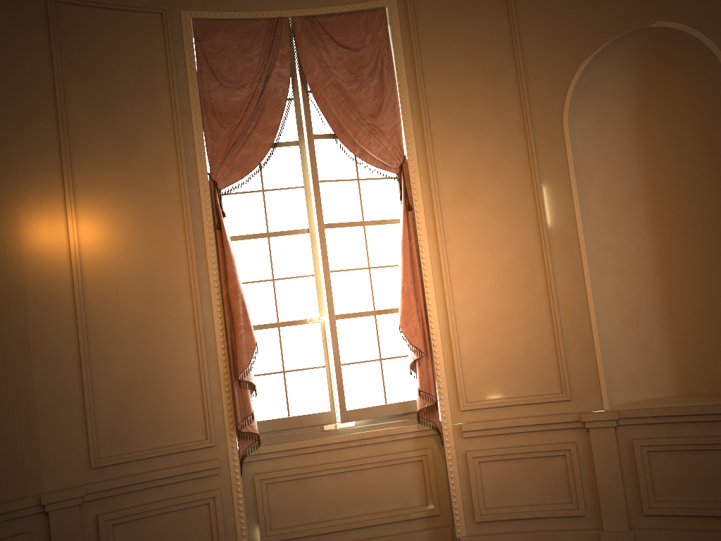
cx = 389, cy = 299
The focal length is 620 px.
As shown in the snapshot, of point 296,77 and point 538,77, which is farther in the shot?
point 296,77

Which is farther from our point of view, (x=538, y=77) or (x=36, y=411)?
(x=538, y=77)

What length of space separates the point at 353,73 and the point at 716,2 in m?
2.19

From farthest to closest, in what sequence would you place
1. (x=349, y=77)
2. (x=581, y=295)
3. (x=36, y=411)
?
(x=349, y=77) → (x=581, y=295) → (x=36, y=411)

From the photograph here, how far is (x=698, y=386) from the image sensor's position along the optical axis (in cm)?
401

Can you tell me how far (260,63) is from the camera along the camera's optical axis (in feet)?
13.6

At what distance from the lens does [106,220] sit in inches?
148

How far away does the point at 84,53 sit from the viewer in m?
3.79

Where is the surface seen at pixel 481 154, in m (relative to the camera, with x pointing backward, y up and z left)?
(-4.09, 0.95, -0.60)

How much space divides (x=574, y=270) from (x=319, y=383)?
1.84m

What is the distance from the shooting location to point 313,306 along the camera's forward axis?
4288mm

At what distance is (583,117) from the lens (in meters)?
4.09

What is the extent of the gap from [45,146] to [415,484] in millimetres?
3134

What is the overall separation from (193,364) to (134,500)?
2.78 feet

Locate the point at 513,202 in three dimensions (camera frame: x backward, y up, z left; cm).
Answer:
(-403, 63, -80)

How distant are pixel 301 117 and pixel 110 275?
166cm

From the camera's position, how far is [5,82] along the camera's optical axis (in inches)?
140

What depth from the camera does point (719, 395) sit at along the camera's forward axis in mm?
3862

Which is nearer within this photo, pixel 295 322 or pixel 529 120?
pixel 529 120

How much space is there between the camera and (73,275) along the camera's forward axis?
11.8ft

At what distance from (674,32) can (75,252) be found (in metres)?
3.75

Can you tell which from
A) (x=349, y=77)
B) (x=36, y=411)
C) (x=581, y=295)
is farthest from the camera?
(x=349, y=77)

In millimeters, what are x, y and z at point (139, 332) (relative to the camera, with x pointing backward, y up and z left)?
(-3759, -202, 1507)
